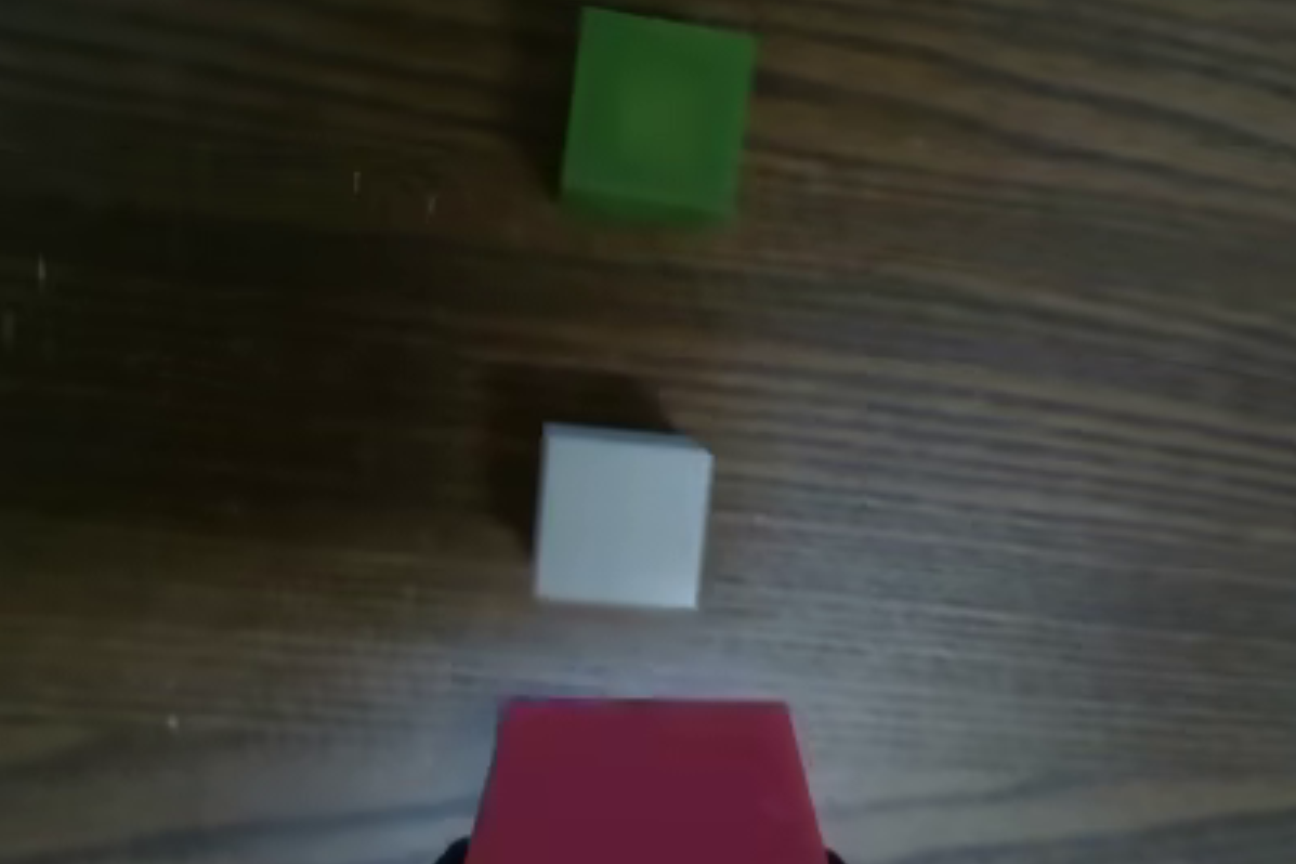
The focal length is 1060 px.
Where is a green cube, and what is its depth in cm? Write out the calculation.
Position in the image: (664, 76)
Endpoints: (645, 217), (669, 24)
Apparent span = √((669 - 645)² + (217 - 24)²) = 194 px
Physical span ≈ 2.8 cm
Depth = focal length · physical span / apparent span = 1060 · 2.8 / 194 = 15.3 cm
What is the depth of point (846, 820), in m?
0.209
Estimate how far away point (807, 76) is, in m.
0.185
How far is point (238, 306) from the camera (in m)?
0.180
